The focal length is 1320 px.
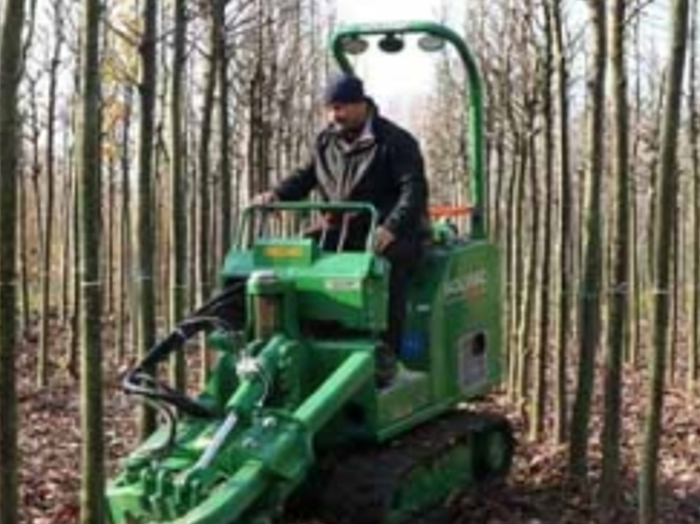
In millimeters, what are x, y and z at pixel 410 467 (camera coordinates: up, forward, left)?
(-1296, 8251, -382)

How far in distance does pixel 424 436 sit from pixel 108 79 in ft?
34.5

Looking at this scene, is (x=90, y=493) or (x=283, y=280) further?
(x=283, y=280)

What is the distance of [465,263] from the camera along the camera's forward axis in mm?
9429

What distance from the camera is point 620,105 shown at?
27.4 ft

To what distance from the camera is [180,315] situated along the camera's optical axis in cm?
1132

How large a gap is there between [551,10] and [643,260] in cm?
1701

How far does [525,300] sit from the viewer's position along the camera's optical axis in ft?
51.0

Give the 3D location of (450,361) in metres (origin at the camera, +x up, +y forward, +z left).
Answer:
(-0.71, 9.35, -0.72)

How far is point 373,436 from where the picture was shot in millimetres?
8309

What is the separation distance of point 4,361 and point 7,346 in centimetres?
6

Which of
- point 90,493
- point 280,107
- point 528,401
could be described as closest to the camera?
point 90,493

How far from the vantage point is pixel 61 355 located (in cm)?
2210

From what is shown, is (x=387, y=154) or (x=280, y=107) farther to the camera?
(x=280, y=107)

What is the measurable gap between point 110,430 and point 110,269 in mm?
9715

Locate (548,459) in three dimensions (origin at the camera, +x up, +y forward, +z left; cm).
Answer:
(-168, 1114, -169)

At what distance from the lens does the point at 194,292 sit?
17.9 meters

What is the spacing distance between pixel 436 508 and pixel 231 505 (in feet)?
7.08

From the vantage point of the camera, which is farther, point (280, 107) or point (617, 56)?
point (280, 107)

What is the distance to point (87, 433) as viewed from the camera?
277 inches

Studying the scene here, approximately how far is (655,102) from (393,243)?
12.2 metres

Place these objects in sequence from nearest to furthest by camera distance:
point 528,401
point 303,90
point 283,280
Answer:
1. point 283,280
2. point 528,401
3. point 303,90

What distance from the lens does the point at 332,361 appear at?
27.9 ft
